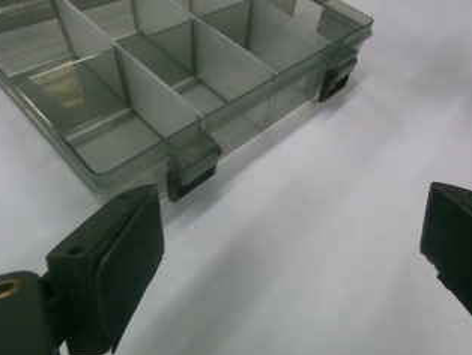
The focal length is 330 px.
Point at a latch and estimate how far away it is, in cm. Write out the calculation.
Location: (193, 161)
Endpoints: (167, 181), (218, 145)
Size in the image = √((218 - 167)² + (181 - 145)²) = 62 px
True size ≈ 2.7 cm
Depth = focal length · true size / size in the image = 330 · 2.7 / 62 = 14.4 cm
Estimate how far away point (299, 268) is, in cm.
15.3
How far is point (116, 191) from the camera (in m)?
0.123
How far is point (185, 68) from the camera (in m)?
0.204
